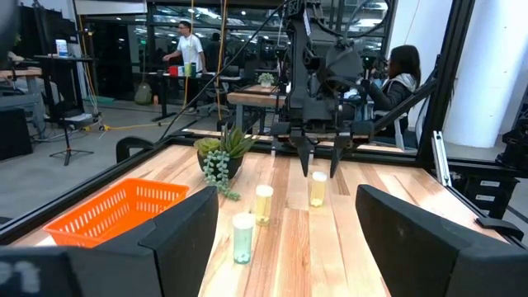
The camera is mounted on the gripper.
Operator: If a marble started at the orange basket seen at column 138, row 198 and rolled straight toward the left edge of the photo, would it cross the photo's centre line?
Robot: no
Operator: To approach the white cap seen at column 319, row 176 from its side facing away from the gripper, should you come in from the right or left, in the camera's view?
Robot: right
